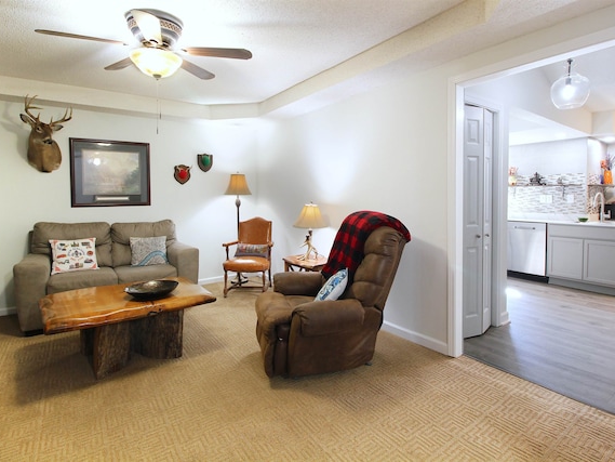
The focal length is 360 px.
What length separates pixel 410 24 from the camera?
2.56 m

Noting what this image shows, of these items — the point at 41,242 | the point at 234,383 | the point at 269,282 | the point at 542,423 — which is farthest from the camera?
the point at 269,282

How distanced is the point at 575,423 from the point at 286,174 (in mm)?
3860

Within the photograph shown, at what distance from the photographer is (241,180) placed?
5.09 m

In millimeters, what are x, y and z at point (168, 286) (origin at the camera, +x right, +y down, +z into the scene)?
(-1120, 442, 2918)

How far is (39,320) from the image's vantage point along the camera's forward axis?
3.31 metres

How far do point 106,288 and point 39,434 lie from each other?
1.30 metres

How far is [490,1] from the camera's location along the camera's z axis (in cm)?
209

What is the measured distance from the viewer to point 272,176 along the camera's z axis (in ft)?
17.3

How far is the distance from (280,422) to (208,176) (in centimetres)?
385

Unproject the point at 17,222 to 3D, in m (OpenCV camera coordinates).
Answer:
(-3.16, -0.09, 3.95)

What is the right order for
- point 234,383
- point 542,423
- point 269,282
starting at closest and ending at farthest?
point 542,423 < point 234,383 < point 269,282

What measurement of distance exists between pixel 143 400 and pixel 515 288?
187 inches

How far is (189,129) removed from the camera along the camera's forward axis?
197 inches

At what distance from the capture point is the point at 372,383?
2487 millimetres

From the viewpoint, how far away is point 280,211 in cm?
518

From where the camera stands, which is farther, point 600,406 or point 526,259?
point 526,259

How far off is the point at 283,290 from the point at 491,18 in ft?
7.65

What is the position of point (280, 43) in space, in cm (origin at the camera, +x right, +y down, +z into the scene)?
(-21, -146, 284)

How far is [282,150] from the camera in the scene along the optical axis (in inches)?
197

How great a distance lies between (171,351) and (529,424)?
8.07 ft

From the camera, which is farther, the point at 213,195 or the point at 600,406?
the point at 213,195
